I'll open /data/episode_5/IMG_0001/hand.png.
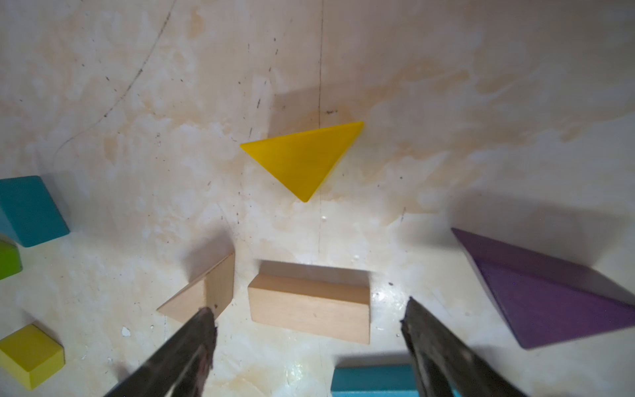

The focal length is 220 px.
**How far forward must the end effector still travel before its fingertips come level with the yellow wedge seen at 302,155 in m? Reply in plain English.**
Something like 0.031 meters.

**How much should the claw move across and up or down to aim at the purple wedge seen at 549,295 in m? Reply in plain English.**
Roughly 0.087 meters right and 0.020 meters up.

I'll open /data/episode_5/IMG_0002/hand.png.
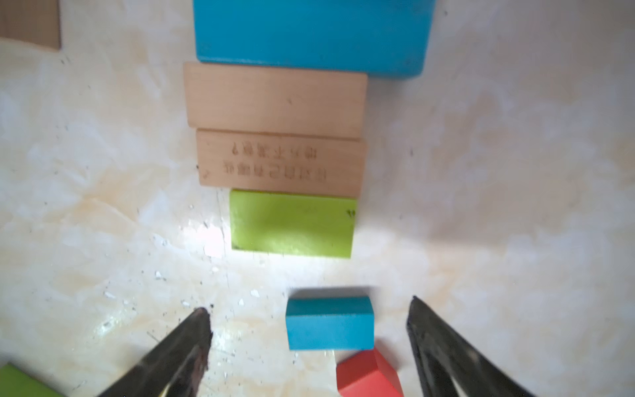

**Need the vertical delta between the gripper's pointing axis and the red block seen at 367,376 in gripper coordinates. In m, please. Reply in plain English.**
It's 0.067 meters down.

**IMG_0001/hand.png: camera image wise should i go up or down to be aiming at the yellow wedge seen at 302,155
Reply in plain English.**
Head up to aim at the yellow wedge seen at 302,155.

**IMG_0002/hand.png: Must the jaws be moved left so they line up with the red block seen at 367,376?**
nope

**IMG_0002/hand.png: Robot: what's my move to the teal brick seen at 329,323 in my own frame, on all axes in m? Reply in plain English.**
It needs 0.010 meters right, 0.031 meters down and 0.020 meters forward.

